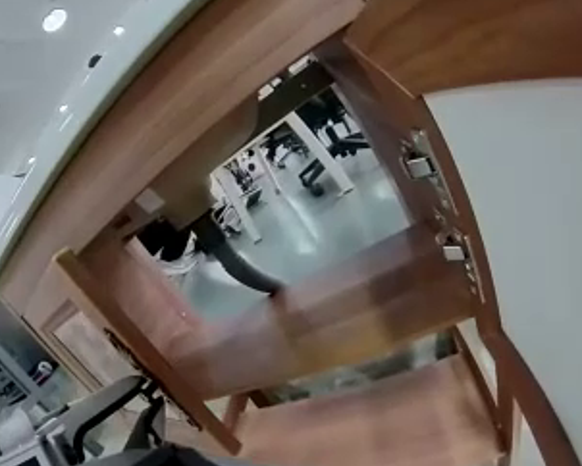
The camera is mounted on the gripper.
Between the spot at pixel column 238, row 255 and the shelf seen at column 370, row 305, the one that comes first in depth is the shelf seen at column 370, row 305.
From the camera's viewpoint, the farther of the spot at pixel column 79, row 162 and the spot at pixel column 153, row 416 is the spot at pixel column 79, row 162.
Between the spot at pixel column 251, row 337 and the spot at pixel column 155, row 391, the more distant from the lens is the spot at pixel column 251, row 337.
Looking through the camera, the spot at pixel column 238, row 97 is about 209 mm away.
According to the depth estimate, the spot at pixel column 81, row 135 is 205 mm from the camera.
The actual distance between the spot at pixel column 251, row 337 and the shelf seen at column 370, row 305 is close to 184 mm.
